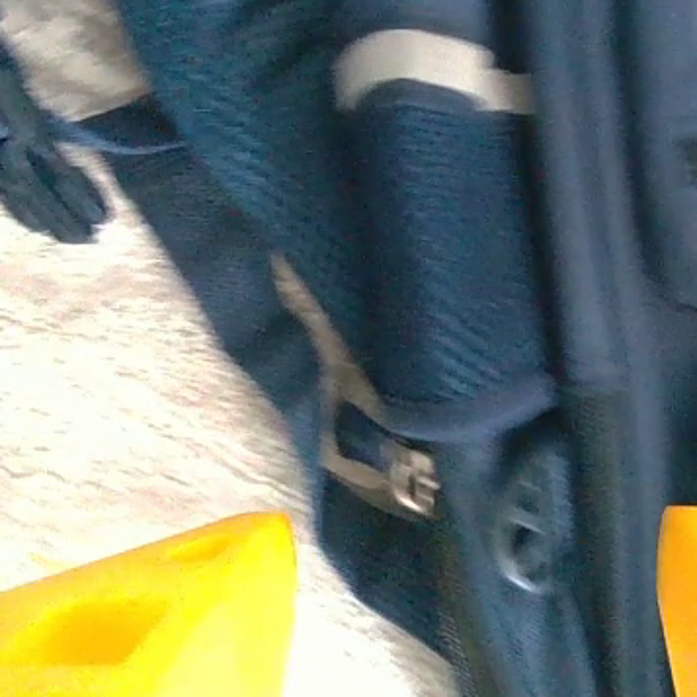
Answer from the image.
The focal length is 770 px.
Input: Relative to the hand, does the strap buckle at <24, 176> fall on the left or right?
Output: Left
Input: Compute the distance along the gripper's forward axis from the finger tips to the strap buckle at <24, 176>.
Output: 7.2cm
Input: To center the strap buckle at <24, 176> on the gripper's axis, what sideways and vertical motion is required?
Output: 8.8cm to the left / 2.3cm up
